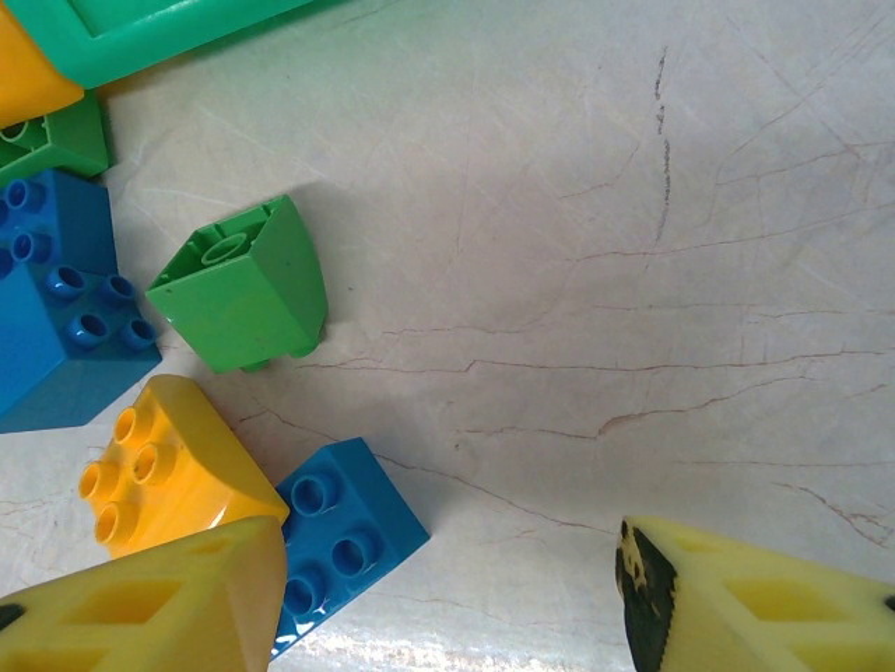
**The arm nudges the green lego near (241,290) directly toward the blue brick near (53,213). In which image direction does the green lego near (241,290) move, right or left?**
left

**The arm must reach the blue brick near (53,213), starting from the green lego near (241,290); which direction across the image is that, right or left?**
left

